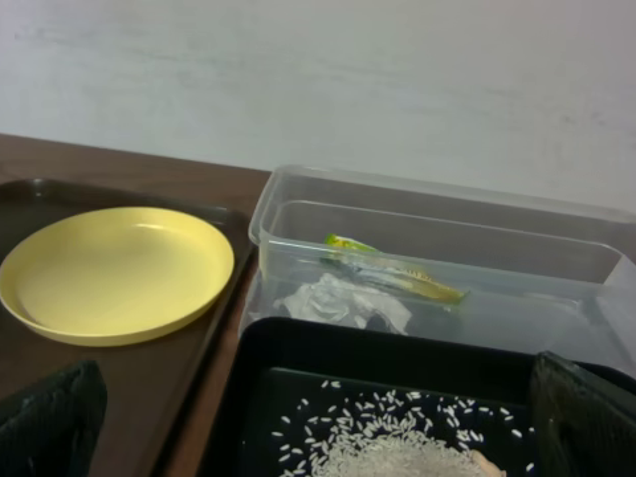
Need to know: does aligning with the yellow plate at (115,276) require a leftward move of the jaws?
Yes.
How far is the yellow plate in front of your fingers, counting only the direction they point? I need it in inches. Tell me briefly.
Close to 10.0 inches.
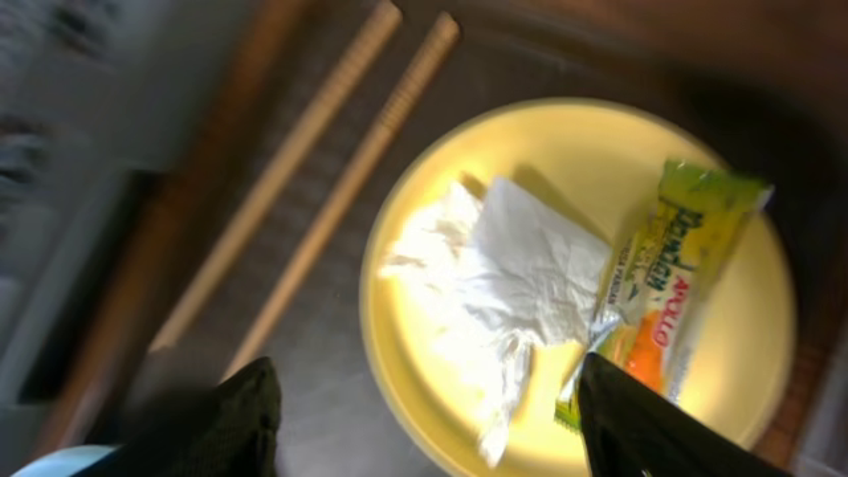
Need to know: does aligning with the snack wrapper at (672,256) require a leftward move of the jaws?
No.
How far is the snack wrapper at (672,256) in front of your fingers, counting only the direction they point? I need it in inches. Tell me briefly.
Close to 4.0 inches.
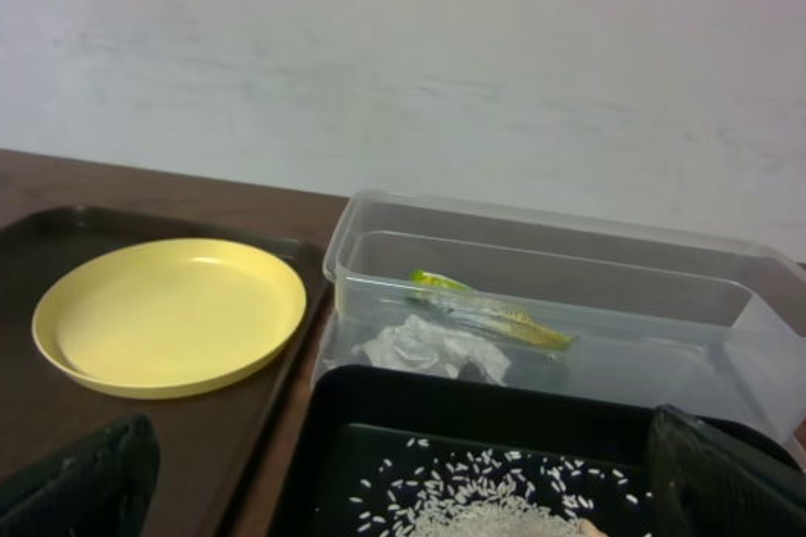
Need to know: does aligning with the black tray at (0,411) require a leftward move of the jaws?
Yes.
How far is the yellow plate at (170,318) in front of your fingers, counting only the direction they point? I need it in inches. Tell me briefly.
Close to 10.0 inches.
